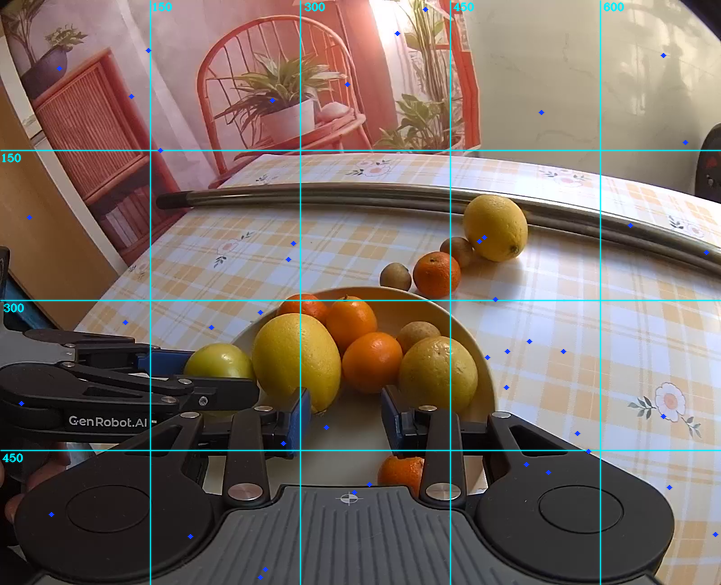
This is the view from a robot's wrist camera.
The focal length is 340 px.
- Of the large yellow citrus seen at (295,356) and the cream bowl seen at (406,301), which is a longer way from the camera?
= cream bowl
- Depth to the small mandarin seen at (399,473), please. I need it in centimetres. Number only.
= 14.9
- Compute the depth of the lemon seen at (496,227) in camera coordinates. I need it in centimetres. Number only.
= 24.3
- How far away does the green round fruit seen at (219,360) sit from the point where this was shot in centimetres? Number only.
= 19.6
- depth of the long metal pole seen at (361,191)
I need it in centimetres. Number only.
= 37.1
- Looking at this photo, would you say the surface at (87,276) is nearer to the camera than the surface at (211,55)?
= No.
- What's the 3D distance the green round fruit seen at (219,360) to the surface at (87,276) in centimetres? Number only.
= 114.2
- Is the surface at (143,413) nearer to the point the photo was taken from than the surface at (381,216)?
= Yes.
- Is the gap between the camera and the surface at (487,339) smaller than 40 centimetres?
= Yes.
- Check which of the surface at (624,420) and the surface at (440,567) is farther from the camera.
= surface at (624,420)
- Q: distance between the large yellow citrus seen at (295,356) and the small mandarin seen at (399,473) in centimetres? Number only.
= 8.5
